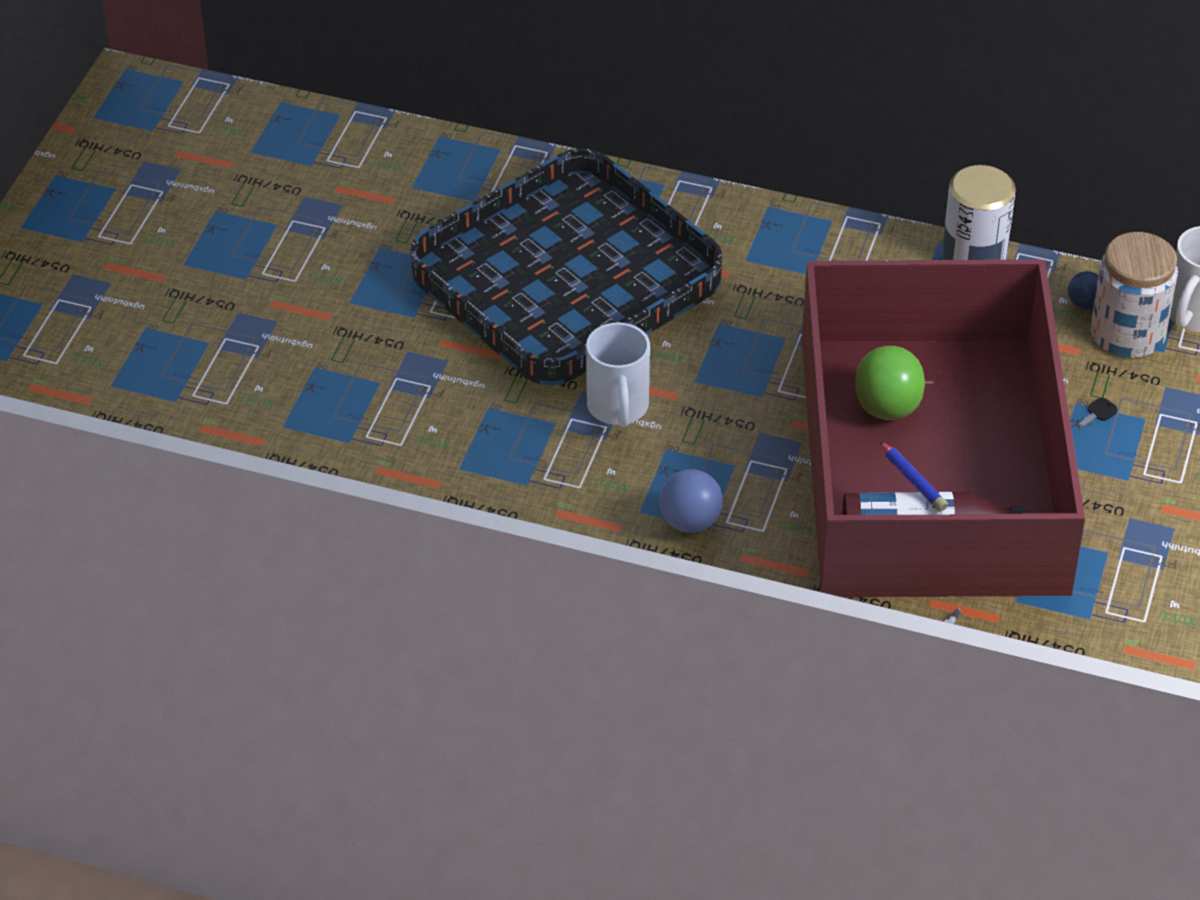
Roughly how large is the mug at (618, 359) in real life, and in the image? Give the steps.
True size ≈ 11.0 cm
Endpoints: (618, 323), (618, 424)
Size in the image = 424 - 323 = 101 px
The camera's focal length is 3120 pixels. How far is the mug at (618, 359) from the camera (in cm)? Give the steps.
Distance = focal length · true size / size in the image = 3120 · 11.0 / 101 = 339.8 cm
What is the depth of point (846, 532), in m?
3.154
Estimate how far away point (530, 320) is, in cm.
350.4
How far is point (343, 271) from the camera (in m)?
3.563
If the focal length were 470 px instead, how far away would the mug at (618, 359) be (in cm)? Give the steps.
Distance = focal length · true size / size in the image = 470 · 11.0 / 101 = 51.2 cm
